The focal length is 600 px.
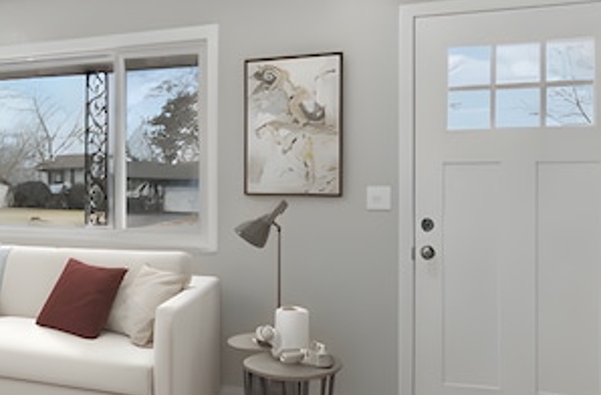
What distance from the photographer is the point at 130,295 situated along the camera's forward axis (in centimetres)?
302

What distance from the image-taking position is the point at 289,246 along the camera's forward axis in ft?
10.9

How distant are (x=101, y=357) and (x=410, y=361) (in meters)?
1.55

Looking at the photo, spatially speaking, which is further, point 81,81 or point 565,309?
point 81,81

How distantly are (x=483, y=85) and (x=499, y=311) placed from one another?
3.63ft

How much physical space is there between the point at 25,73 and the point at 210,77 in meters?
1.42

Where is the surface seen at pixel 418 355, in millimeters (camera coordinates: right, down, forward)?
(571, 800, 3202)

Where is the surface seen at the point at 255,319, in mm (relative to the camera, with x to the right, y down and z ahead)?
(-269, 674, 3339)

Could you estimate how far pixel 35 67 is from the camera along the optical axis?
3770 mm

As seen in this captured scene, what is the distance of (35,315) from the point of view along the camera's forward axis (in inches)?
129

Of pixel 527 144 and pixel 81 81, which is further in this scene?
pixel 81 81

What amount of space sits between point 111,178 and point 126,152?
0.19m

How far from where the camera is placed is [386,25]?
3.20 metres

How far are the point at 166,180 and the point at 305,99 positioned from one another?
3.32 feet

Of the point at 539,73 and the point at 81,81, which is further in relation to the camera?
the point at 81,81

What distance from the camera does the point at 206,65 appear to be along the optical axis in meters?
3.45

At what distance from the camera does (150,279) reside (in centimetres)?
299

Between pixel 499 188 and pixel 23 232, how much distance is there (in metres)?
2.85

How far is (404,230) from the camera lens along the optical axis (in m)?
3.18

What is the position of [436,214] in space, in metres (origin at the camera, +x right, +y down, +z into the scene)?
(0.66, 0.08, 3.17)

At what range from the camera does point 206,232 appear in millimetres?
3435
